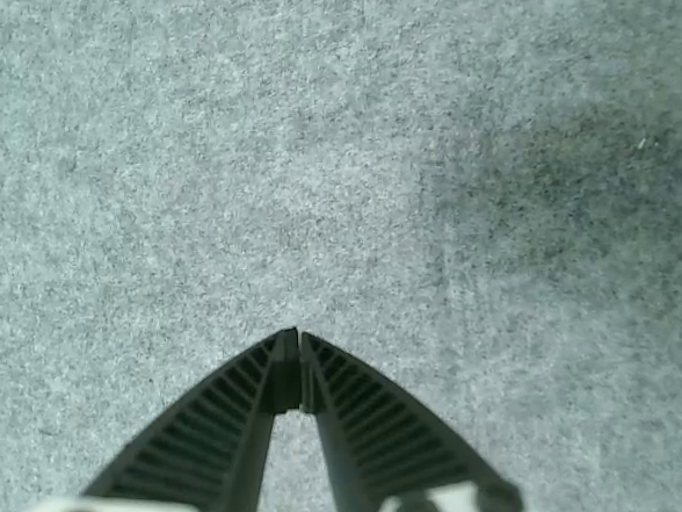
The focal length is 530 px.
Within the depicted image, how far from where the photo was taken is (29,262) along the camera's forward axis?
0.784ft

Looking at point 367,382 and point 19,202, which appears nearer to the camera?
point 367,382

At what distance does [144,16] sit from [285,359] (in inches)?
6.42

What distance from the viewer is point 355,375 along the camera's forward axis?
11.5 cm

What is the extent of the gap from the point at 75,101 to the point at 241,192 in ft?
0.278

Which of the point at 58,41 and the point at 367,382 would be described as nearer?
the point at 367,382

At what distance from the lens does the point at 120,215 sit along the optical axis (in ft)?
0.751

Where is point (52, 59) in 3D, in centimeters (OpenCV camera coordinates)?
(-12.5, -8.5, 22.5)

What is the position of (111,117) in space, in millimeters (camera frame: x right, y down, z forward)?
(-98, -59, 223)

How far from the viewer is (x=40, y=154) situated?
0.763 feet

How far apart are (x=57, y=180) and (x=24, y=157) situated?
1.9 cm

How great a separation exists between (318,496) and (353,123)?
15.0 cm

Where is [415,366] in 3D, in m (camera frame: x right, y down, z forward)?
(0.029, 0.043, 0.207)

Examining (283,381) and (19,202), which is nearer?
(283,381)

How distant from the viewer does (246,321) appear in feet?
0.721

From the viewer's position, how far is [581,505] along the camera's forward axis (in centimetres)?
20.0

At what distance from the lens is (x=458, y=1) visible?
0.186 meters

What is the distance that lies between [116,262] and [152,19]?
0.103 metres

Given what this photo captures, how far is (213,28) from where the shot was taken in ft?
0.672

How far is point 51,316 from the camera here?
23.9 cm
